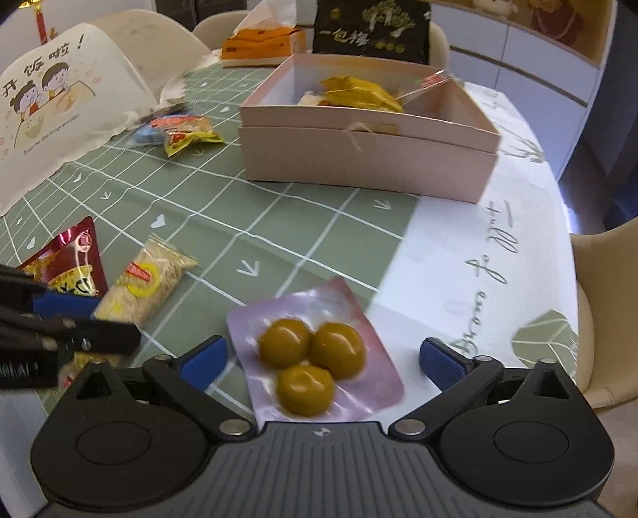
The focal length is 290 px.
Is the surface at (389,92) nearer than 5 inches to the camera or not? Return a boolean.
false

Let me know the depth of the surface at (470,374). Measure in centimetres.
Approximately 7.4 centimetres.

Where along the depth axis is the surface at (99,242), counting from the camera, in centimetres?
19.3 centimetres from the camera.

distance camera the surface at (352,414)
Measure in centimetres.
Roughly 12.5 centimetres.

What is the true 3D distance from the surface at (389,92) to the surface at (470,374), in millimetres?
Roughly 343 millimetres.

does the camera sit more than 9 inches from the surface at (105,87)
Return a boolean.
true

